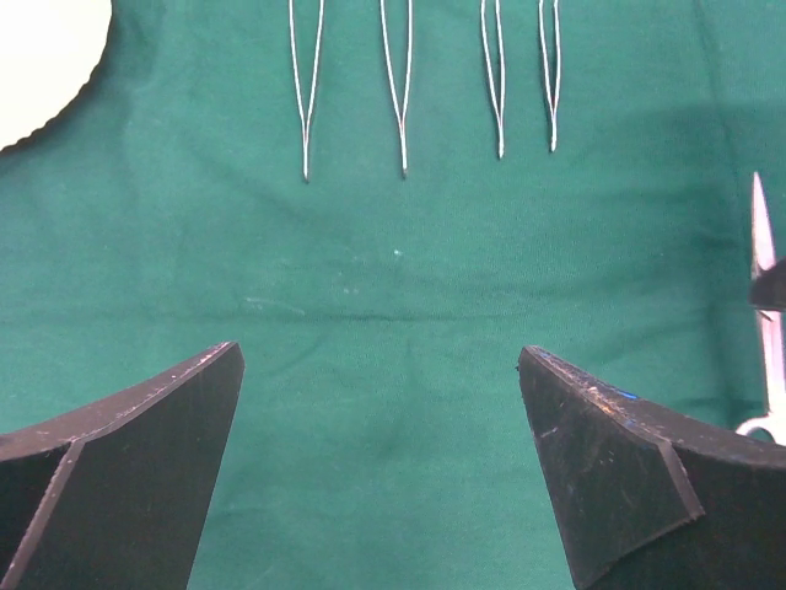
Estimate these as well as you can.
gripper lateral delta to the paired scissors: 0.163 meters to the right
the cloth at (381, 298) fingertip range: 0.098 meters
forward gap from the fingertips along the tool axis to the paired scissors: 0.055 meters
